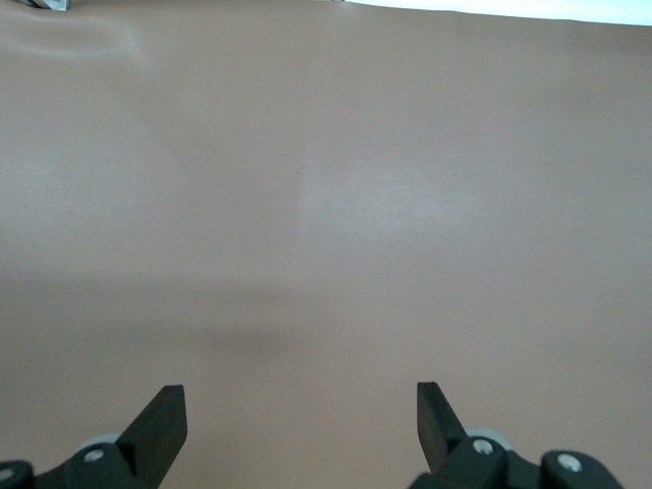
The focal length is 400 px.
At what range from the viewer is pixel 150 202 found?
0.66m

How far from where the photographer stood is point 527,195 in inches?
25.91

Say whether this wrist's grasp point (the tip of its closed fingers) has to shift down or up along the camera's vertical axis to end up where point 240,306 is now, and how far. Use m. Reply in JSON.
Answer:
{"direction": "down", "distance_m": 0.041}

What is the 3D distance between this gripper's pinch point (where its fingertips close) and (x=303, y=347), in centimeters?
51.1

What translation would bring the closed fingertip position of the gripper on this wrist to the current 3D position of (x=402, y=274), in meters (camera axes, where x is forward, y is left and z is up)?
(0.497, -0.135, 0.012)

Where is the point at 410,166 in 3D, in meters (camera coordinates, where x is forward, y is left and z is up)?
(0.657, -0.136, 0.133)

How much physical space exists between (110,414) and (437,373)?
55.8 centimetres

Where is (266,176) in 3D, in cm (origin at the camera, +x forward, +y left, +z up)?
(65.6, 10.3, 11.5)

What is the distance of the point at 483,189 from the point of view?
0.66 m

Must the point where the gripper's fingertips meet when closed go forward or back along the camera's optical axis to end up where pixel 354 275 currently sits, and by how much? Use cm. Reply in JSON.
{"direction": "forward", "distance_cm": 49.6}

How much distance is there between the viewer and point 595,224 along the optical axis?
659 mm

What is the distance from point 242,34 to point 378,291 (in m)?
0.48

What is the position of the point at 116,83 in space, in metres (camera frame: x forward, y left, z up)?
(0.652, 0.354, 0.272)

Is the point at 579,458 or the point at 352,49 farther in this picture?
the point at 352,49

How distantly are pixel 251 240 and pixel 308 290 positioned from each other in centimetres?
12.6

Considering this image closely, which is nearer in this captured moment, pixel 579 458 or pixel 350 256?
pixel 579 458

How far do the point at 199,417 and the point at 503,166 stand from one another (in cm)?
66.4

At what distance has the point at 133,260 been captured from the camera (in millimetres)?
657

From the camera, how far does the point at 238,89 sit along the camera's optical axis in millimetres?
653

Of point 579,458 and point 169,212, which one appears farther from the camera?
point 169,212

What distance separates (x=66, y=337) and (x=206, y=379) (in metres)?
0.25

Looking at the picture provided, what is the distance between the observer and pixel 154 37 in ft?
2.14

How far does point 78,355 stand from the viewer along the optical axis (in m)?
0.66

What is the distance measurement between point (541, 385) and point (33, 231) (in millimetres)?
897

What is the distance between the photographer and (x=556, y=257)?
660mm
